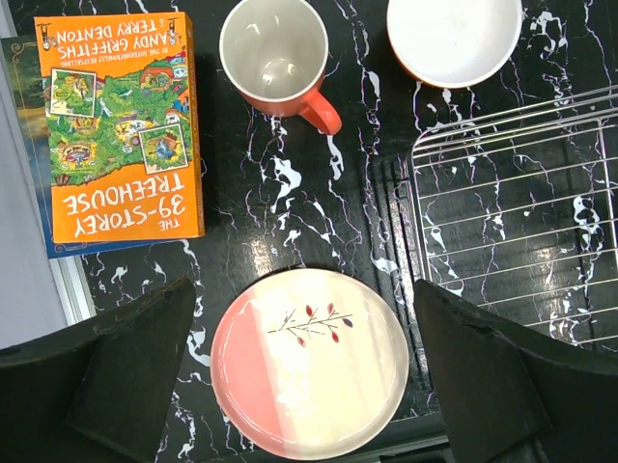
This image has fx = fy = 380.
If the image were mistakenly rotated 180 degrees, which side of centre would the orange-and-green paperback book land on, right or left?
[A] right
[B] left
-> A
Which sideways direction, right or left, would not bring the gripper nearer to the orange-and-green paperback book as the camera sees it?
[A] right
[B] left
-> A
